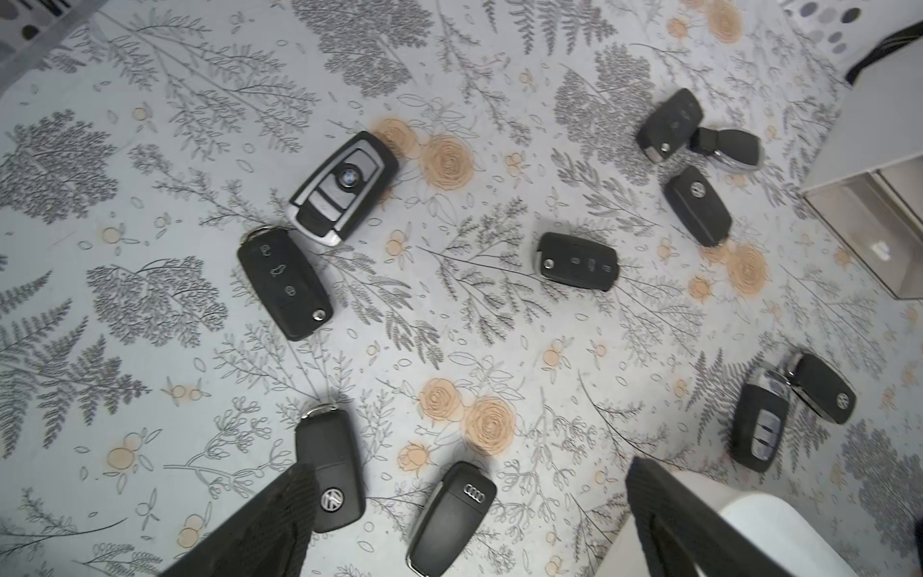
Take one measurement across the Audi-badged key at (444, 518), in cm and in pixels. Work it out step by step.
Actual size ~ 3.5 cm
Endpoints: (424, 505), (471, 536)
Size in the image = sqrt((471 - 424)**2 + (536 - 505)**2) = 56 px
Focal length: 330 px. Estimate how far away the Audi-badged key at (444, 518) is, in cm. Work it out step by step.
Depth = focal length * actual size / size in the image = 330 * 3.5 / 56 = 20.6 cm
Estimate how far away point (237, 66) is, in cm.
21.5
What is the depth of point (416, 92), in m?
0.24
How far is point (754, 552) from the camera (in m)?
0.06
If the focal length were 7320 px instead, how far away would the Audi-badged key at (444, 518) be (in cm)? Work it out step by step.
Depth = focal length * actual size / size in the image = 7320 * 3.5 / 56 = 457.5 cm
